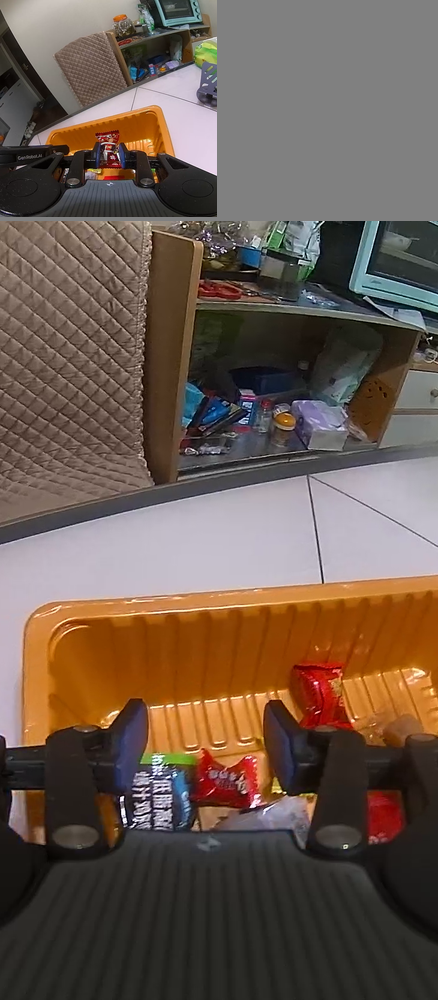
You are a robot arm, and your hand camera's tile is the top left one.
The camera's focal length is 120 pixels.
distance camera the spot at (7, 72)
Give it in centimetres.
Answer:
199.6
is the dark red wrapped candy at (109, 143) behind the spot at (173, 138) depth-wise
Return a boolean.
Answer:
False
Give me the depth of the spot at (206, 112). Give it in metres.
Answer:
0.229
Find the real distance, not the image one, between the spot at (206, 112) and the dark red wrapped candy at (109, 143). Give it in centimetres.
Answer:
25.1
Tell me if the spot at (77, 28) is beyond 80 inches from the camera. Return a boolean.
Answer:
False
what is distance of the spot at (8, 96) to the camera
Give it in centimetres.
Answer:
184.8
